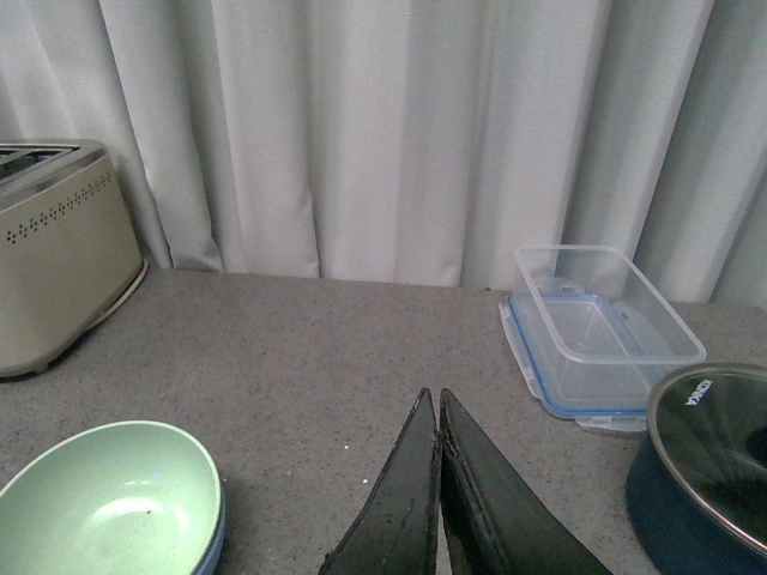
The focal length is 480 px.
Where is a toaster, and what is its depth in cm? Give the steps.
Pixel: (73, 262)
Endpoints: (73, 140), (73, 343)
Span in pixels = 343 - 140 = 203 px
True span: about 23.6 cm
Depth = focal length * true span / span in pixels = 480 * 23.6 / 203 = 55.8 cm
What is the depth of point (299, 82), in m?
0.516
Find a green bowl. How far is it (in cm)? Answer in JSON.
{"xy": [121, 500], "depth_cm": 33.5}
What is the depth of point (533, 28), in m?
0.472
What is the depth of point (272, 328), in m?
0.565
